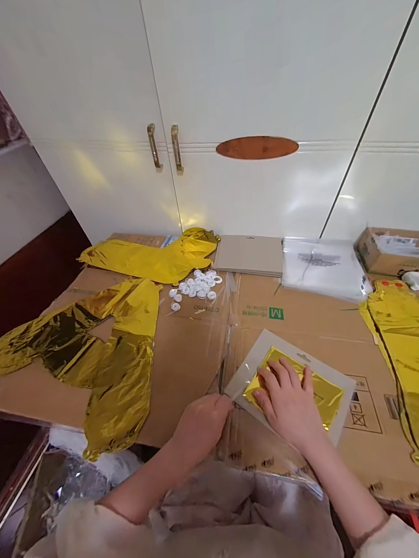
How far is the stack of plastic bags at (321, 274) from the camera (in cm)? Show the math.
Opposite edges: (281, 283), (370, 284)
True size ≈ 25.3 cm
Apparent size = √((370 - 281)² + (284 - 283)²) = 89 px
Focal length ≈ 210 px
Depth = focal length · true size / apparent size = 210 · 25.3 / 89 = 59.7 cm
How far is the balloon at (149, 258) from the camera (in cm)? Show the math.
Opposite edges: (78, 261), (218, 242)
True size ≈ 45.5 cm
Apparent size = √((218 - 78)² + (261 - 242)²) = 141 px
Depth = focal length · true size / apparent size = 210 · 45.5 / 141 = 67.8 cm
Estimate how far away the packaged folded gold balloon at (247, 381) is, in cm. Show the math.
Opposite edges: (240, 364), (344, 423)
True size ≈ 22.7 cm
Apparent size = √((344 - 240)² + (423 - 364)²) = 120 px
Depth = focal length · true size / apparent size = 210 · 22.7 / 120 = 39.7 cm
